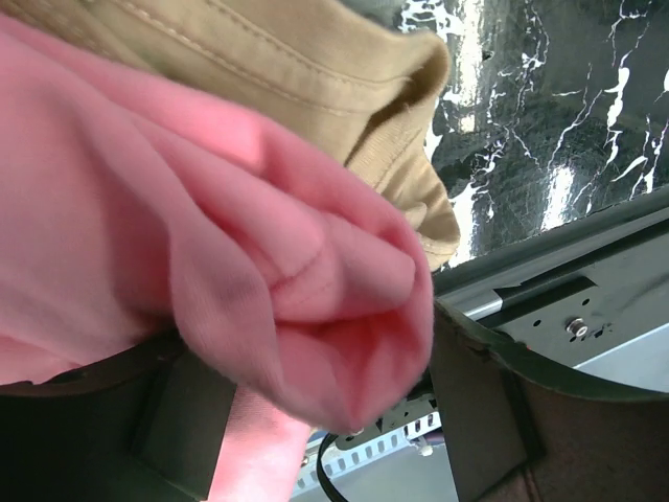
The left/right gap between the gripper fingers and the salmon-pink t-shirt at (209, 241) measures 2.4 cm to the left.
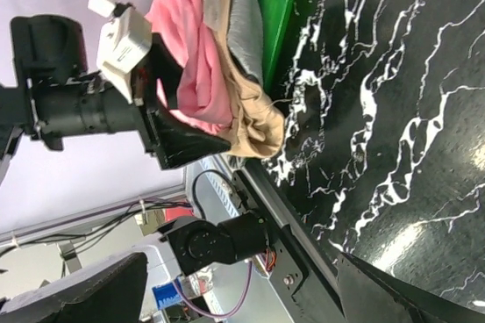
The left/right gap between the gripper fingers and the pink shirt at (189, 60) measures 5.3 cm to the left.
